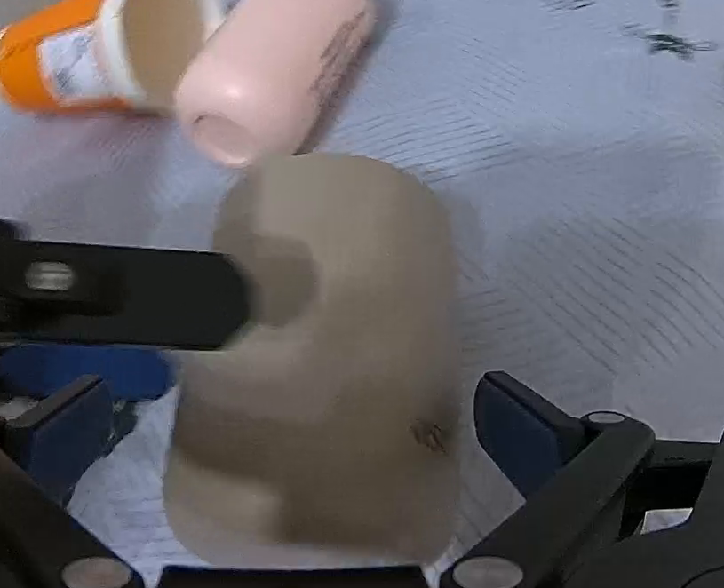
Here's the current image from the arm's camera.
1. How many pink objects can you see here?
Just one
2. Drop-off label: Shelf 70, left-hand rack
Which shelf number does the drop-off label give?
The label gives shelf 70.
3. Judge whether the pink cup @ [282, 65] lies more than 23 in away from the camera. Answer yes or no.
No.
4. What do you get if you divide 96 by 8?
Dividing 96 by 8 gives 12.
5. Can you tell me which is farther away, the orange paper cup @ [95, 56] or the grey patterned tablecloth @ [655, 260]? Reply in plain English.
The orange paper cup is further away.
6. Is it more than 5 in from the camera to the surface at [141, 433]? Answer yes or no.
Yes.
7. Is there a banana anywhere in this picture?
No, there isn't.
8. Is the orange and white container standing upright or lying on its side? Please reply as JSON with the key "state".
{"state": "lying on its side"}
